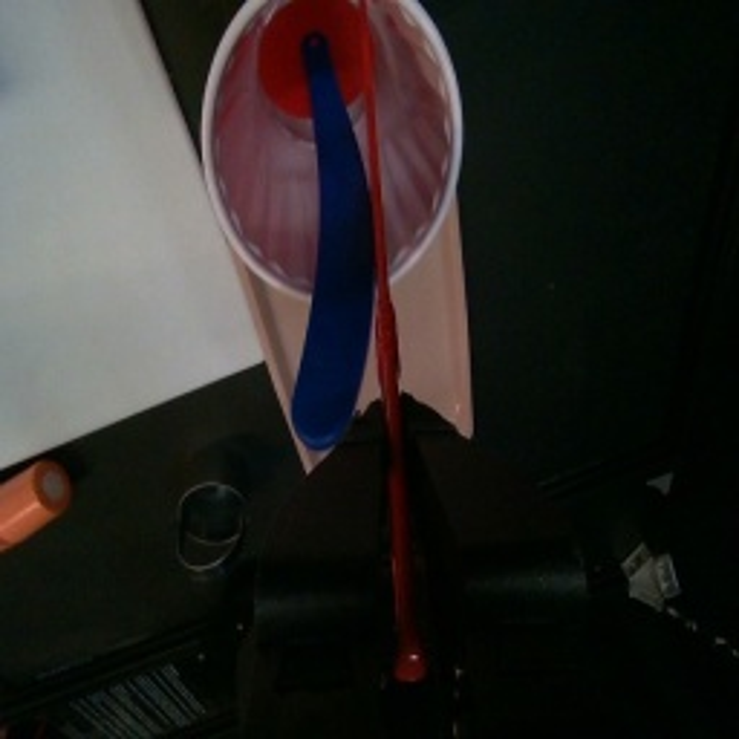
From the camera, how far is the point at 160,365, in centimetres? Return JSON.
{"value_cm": 34.9}
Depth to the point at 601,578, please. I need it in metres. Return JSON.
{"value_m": 0.560}
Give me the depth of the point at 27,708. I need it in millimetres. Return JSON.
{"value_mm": 489}
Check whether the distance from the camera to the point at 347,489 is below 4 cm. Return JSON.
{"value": false}
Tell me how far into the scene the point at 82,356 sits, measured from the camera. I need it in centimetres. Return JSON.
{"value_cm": 33.4}
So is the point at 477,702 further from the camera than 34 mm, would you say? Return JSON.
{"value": true}
